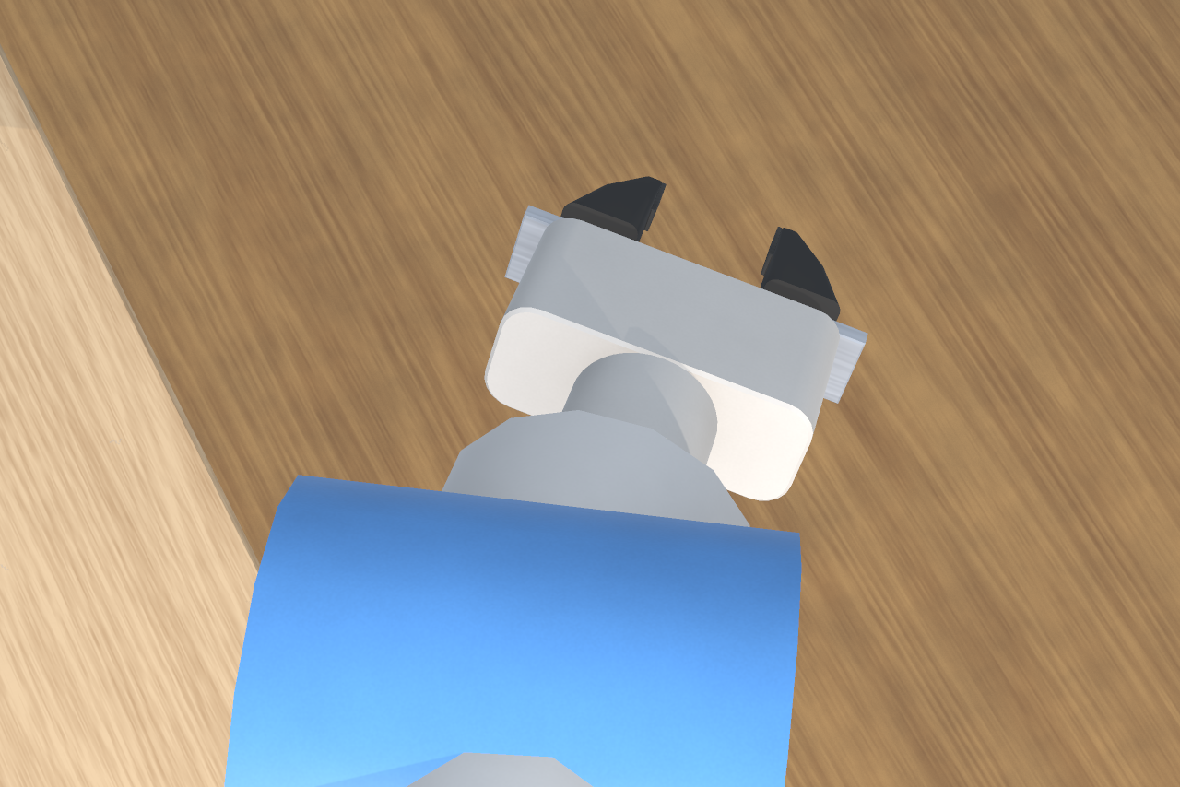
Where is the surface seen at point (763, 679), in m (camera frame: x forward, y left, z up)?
(0.490, -0.037, -0.060)

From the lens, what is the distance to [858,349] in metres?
0.66

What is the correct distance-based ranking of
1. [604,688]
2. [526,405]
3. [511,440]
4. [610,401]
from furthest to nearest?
[526,405] > [610,401] > [511,440] > [604,688]

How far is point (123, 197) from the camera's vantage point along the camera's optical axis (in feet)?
5.73

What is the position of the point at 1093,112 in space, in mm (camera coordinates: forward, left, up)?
(1783, -385, 214)

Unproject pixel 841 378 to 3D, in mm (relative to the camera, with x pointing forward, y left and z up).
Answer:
(672, -72, 4)

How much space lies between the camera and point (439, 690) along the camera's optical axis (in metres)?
0.49

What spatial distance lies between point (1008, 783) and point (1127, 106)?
1.783ft

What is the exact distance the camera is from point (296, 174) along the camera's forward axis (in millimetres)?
1755

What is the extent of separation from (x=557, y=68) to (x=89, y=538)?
3.449 feet

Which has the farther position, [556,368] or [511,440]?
[556,368]

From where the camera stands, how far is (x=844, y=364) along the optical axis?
26.31 inches

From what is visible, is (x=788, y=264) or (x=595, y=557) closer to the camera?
(x=595, y=557)

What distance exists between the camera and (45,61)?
1793mm

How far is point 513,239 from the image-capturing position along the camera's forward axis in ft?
5.69

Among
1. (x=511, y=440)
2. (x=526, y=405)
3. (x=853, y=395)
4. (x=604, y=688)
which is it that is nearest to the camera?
(x=604, y=688)

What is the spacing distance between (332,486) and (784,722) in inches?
4.71

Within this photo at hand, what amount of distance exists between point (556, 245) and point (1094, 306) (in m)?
1.13

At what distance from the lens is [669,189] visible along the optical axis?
69.00 inches

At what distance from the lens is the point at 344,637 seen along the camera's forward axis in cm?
49.3

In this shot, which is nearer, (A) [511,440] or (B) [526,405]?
(A) [511,440]

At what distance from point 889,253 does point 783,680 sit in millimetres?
1266

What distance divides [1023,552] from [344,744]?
120.5 centimetres
